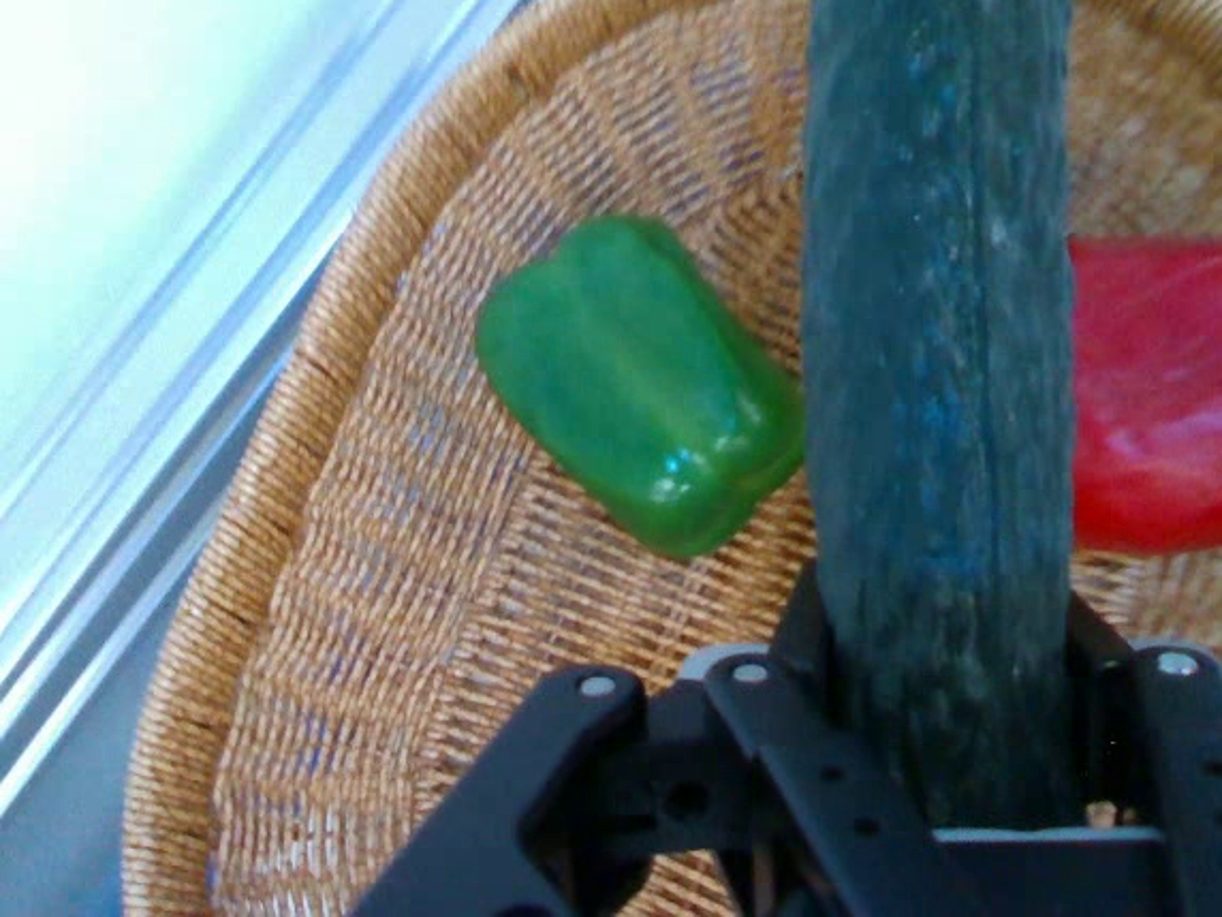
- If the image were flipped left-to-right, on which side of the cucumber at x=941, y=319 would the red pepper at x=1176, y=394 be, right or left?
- left
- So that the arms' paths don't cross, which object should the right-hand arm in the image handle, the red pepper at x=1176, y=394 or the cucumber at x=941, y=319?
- the red pepper
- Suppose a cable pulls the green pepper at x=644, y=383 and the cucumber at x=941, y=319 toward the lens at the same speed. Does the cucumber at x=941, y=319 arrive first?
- yes
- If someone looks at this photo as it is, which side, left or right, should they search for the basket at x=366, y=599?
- left
